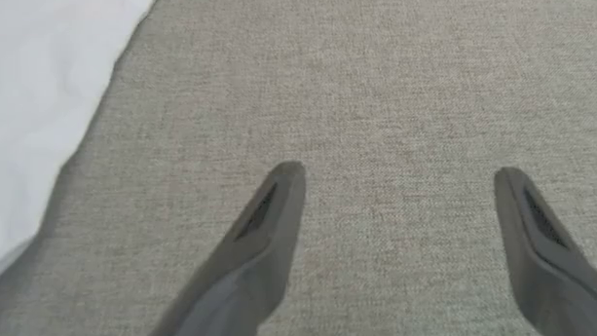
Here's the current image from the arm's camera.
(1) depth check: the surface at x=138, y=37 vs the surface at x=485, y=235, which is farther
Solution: the surface at x=138, y=37
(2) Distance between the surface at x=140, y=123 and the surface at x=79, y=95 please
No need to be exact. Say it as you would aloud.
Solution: three centimetres
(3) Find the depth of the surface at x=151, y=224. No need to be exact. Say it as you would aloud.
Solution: fourteen centimetres
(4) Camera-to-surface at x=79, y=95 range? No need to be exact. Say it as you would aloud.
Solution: eighteen centimetres
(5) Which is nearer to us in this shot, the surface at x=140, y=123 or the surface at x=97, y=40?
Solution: the surface at x=140, y=123
